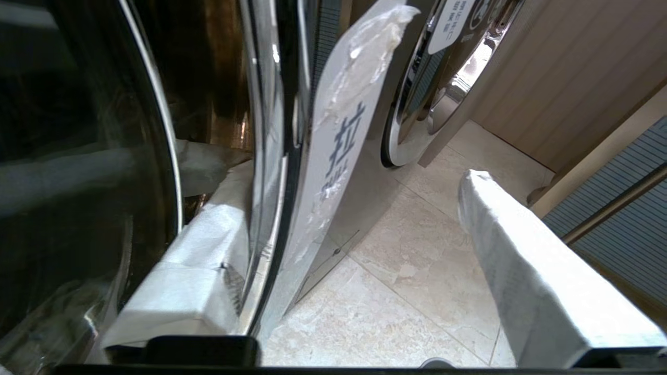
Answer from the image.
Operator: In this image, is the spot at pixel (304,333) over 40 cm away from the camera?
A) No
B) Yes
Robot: B)
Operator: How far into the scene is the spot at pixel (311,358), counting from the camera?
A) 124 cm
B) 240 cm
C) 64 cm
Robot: C)
